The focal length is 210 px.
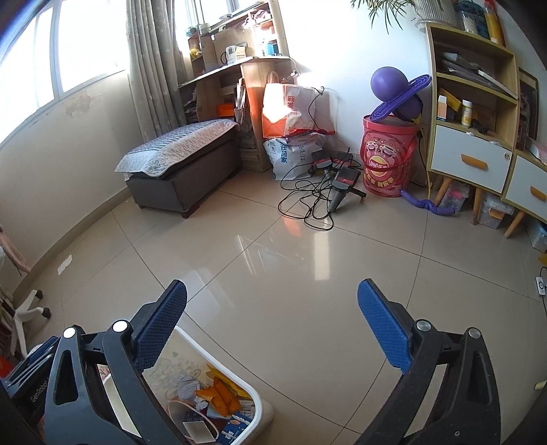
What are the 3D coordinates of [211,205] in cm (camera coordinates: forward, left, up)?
(108.0, 33.1, 9.7)

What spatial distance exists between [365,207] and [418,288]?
1.447 feet

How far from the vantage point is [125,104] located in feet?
3.848

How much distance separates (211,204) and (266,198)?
0.962 feet

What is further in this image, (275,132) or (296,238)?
(275,132)

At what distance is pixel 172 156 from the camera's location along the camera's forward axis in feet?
2.778

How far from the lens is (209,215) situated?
101.1cm

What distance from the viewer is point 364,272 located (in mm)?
611

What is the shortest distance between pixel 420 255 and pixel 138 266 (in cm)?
113.5

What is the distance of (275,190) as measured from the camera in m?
1.085

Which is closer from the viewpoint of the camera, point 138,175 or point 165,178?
point 165,178

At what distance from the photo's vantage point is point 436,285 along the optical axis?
0.495 meters

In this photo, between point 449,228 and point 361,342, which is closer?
point 361,342

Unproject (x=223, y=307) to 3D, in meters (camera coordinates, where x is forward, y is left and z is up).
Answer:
(0.598, 0.155, -0.254)

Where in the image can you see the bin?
(263, 409)

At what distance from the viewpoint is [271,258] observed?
724 millimetres

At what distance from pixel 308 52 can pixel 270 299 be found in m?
1.240

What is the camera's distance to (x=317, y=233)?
78.3 centimetres
